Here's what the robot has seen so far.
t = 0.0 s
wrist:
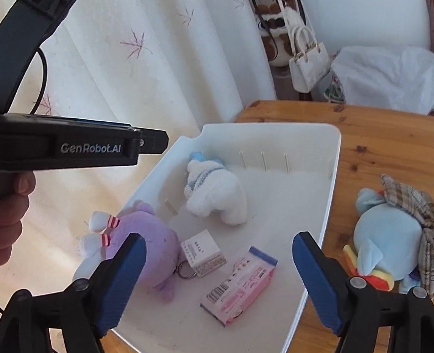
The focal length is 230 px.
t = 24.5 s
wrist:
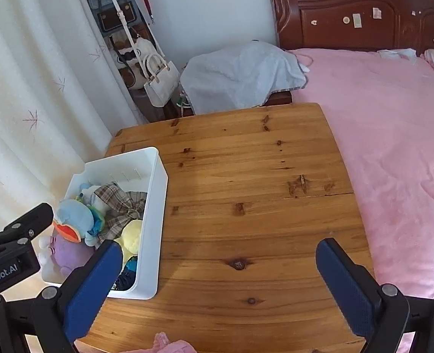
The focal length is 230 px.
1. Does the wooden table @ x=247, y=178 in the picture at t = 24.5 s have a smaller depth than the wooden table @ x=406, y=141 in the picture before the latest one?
no
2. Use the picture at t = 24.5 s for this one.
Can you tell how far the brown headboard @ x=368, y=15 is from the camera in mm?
787
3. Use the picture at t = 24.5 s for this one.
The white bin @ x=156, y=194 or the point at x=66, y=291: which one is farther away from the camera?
white bin @ x=156, y=194
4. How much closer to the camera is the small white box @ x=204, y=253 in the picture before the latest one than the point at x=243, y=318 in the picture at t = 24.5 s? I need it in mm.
60
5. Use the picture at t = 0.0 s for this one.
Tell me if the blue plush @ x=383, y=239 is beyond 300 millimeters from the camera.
no
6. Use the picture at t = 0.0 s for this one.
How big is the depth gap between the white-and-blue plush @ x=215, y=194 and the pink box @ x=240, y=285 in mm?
47
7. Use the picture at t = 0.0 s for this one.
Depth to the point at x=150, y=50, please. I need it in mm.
336
